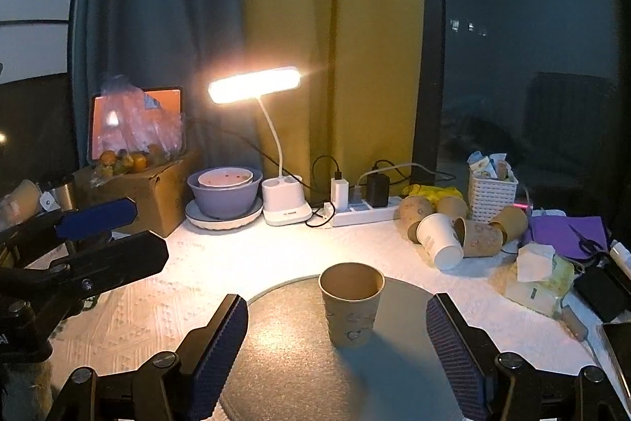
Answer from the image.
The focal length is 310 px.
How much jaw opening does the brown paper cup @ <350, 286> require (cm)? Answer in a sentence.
Side to side, the width of the brown paper cup @ <350, 286> is about 5.6cm.
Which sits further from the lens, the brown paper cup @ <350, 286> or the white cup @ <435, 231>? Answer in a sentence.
Between the brown paper cup @ <350, 286> and the white cup @ <435, 231>, the one that lies farther from the camera is the white cup.
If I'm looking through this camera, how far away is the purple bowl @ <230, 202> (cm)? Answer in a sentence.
The purple bowl @ <230, 202> has a depth from the camera of 59.5cm.
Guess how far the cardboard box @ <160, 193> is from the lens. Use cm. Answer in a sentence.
From where the picture was taken, the cardboard box @ <160, 193> is about 52.2cm away.
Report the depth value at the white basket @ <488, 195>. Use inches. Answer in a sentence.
Relative to the camera, the white basket @ <488, 195> sits at a depth of 23.1in.
